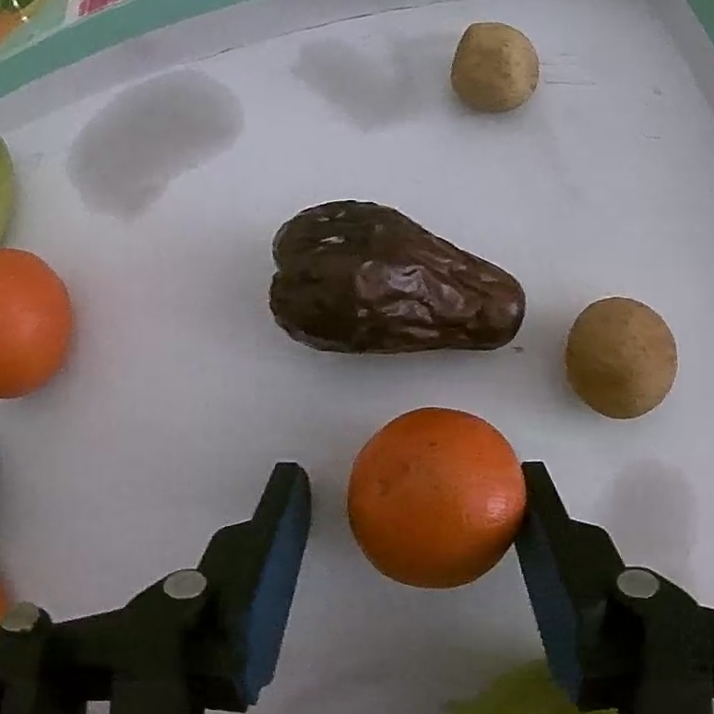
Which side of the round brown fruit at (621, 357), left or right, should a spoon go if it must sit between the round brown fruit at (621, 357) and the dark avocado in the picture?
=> left
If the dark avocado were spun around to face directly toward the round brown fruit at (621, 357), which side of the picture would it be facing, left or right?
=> right
